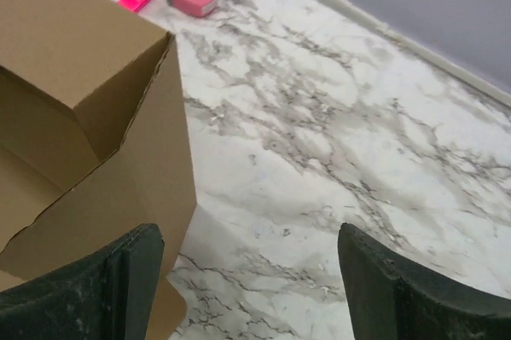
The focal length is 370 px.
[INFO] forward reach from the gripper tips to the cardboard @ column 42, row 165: 0.14 m.
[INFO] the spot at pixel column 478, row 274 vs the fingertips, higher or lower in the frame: Lower.
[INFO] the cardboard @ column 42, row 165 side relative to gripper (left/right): Left.
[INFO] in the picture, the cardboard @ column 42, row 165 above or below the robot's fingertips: Above.
